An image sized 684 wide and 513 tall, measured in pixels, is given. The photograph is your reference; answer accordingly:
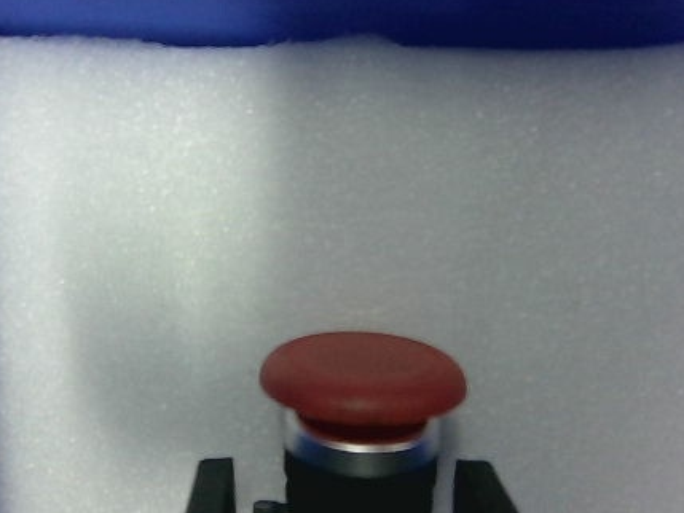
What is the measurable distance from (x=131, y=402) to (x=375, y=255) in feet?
0.205

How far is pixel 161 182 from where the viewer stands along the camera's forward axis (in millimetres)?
155

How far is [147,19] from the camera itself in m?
0.148

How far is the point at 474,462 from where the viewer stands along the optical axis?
0.509 ft

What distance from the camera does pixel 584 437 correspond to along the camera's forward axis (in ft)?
0.547

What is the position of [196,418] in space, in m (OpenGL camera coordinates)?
(-0.032, -0.036, -0.163)

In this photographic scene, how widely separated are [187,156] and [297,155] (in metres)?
0.023

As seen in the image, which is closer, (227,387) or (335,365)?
(335,365)

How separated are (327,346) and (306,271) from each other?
20 mm

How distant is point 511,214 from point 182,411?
0.273 ft

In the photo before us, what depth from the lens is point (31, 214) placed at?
154 mm

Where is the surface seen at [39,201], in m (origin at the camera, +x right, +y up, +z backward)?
(-0.064, 0.012, -0.153)

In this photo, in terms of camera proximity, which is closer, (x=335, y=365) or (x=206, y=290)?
(x=335, y=365)

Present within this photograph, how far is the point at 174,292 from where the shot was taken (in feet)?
0.519

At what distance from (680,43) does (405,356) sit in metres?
0.087

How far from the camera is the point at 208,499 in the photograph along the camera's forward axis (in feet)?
0.443

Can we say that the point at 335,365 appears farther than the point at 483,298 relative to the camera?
No

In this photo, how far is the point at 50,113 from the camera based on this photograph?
0.495 ft

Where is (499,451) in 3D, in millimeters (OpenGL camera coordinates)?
(35, -43, -167)

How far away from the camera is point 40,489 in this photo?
162 millimetres

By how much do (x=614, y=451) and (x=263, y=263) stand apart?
0.286ft
